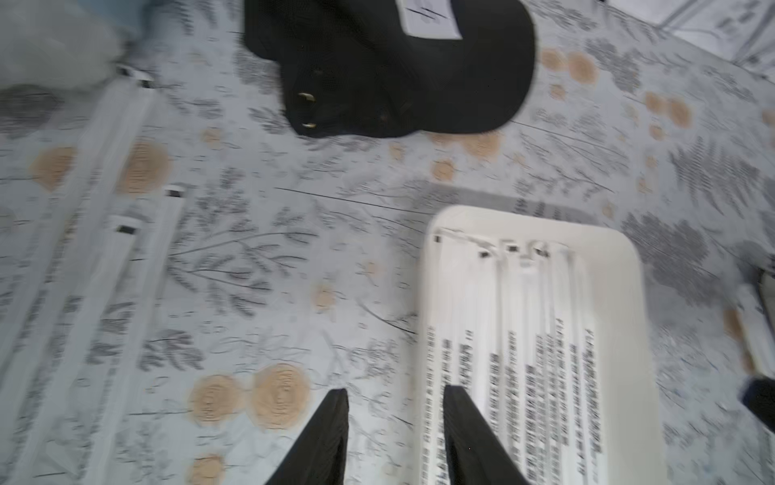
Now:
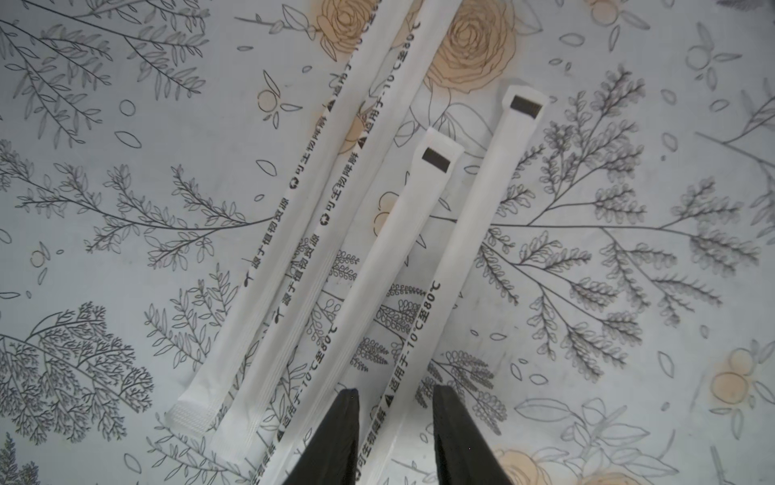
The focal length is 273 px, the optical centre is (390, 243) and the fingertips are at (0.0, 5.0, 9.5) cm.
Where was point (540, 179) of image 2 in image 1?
[196, 225]
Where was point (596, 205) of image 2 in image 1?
[231, 230]
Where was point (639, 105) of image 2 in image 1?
[242, 181]
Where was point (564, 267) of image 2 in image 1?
[221, 265]
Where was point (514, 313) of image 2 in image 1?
[196, 297]
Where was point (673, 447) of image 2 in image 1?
[303, 338]
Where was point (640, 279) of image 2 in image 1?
[264, 260]
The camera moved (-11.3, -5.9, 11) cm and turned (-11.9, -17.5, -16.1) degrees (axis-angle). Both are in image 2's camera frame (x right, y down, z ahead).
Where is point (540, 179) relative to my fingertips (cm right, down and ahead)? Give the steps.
Match in image 1: (196, 225)
Lens distortion: small
Without the rotation = (196, 225) rotated by (11.9, 17.5, 16.1) degrees = (313, 136)
Disparity in x = 313 - 540 = -227 px
Pixels from centre = 313 - 390 = -77 px
Depth = (focal length * move right - pixels from centre * move ahead) / disparity = (273 * (-11.3) - (-77) * 11) / (-227) = (-3084.9 - (-847)) / (-227) = -2237.9 / (-227) = 9.9 cm
Right of the camera = (x - centre x) * depth / focal length = (540 - 390) * 9.9 / 273 = 5.4 cm
Down from the camera = (y - centre y) * depth / focal length = (179 - 243) * 9.9 / 273 = -2.3 cm
Offset = (right, down, depth) - fingertips = (5.4, -2.3, 9.9) - (0.0, 5.0, 9.5) = (5.4, -7.3, 0.4) cm
Between the fingers? no
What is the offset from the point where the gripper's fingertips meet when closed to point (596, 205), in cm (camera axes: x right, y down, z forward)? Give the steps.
Match in image 1: (231, 230)
Lens distortion: small
Without the rotation = (231, 230) rotated by (11.9, 17.5, 16.1) degrees = (340, 147)
Disparity in x = 340 - 596 = -256 px
Pixels from centre = 340 - 390 = -50 px
Depth = (focal length * move right - pixels from centre * move ahead) / disparity = (273 * (-11.3) - (-50) * 11) / (-256) = (-3084.9 - (-550)) / (-256) = -2534.9 / (-256) = 9.9 cm
Right of the camera = (x - centre x) * depth / focal length = (596 - 390) * 9.9 / 273 = 7.5 cm
Down from the camera = (y - centre y) * depth / focal length = (205 - 243) * 9.9 / 273 = -1.4 cm
Offset = (right, down, depth) - fingertips = (7.5, -1.4, 9.9) - (0.0, 5.0, 9.5) = (7.5, -6.4, 0.4) cm
Between the fingers? no
